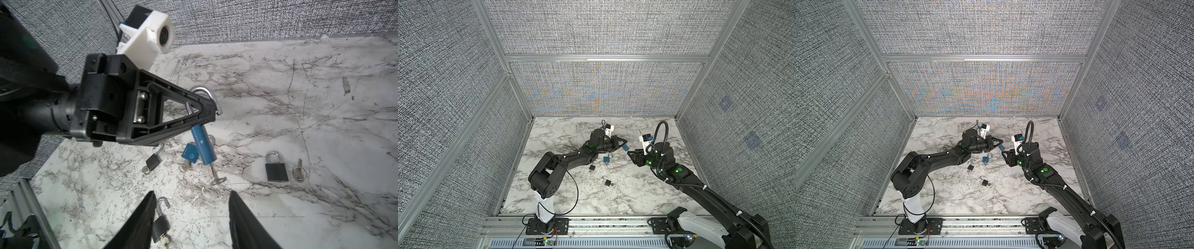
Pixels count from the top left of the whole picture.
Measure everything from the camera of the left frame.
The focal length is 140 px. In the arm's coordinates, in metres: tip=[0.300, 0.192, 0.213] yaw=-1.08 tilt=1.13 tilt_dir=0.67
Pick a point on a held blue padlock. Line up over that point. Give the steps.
Held blue padlock: pixel (204, 144)
Going straight down, the gripper lands at: (230, 216)
Gap right in the picture ≈ 0.009 m, after correcting for the viewing angle (in raw pixels, the point is left of the landing spot)
Gap up in the picture ≈ 0.042 m
Picture right, in the arm's axes = (cos(yaw), sin(yaw)) = (cos(-1.08), sin(-1.08)) = (0.471, -0.882)
Picture up, in the arm's axes = (-sin(yaw), cos(yaw)) = (0.882, 0.471)
Move = gap right × picture right + gap up × picture up = 0.009 × (0.471, -0.882) + 0.042 × (0.882, 0.471) = (0.041, 0.012) m
New position = tip + move = (0.300, 0.192) + (0.041, 0.012) = (0.341, 0.204) m
Distance to move = √(0.041² + 0.012²) = 0.043 m
Lined up already (within 0.02 m)? 0.043 ≥ 0.02, so no
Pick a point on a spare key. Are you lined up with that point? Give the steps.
Spare key: pixel (299, 171)
Going straight down, the gripper lands at: (230, 216)
Gap right in the picture ≈ 0.129 m
Gap up in the picture ≈ 0.057 m
Picture right, in the arm's axes = (cos(yaw), sin(yaw)) = (cos(-1.08), sin(-1.08)) = (0.471, -0.882)
Picture up, in the arm's axes = (-sin(yaw), cos(yaw)) = (0.882, 0.471)
Move = gap right × picture right + gap up × picture up = 0.129 × (0.471, -0.882) + 0.057 × (0.882, 0.471) = (0.111, -0.087) m
New position = tip + move = (0.300, 0.192) + (0.111, -0.087) = (0.411, 0.105) m
Distance to move = √(0.111² + (-0.087)²) = 0.141 m
Lined up (within 0.02 m)? 0.141 ≥ 0.02, so no
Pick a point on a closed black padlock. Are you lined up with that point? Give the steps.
Closed black padlock: pixel (276, 169)
Going straight down, the gripper lands at: (230, 216)
Gap right in the picture ≈ 0.094 m
Gap up in the picture ≈ 0.062 m
Picture right, in the arm's axes = (cos(yaw), sin(yaw)) = (cos(-1.08), sin(-1.08)) = (0.471, -0.882)
Picture up, in the arm's axes = (-sin(yaw), cos(yaw)) = (0.882, 0.471)
Move = gap right × picture right + gap up × picture up = 0.094 × (0.471, -0.882) + 0.062 × (0.882, 0.471) = (0.099, -0.054) m
New position = tip + move = (0.300, 0.192) + (0.099, -0.054) = (0.399, 0.138) m
Distance to move = √(0.099² + (-0.054)²) = 0.113 m
Lined up (within 0.02 m)? 0.113 ≥ 0.02, so no
